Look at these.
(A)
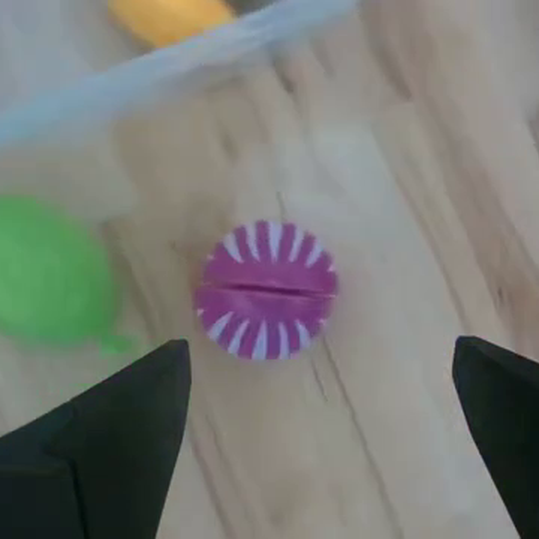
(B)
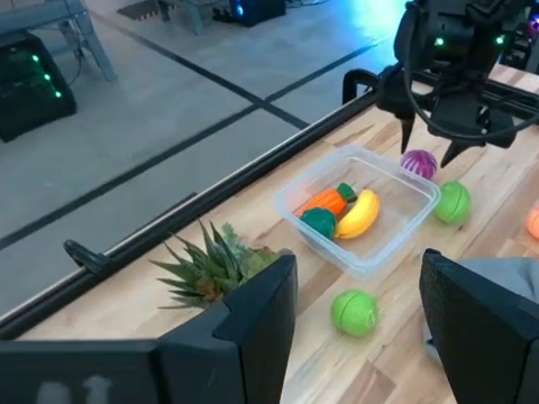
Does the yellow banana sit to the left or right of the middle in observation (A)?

left

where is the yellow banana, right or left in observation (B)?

right

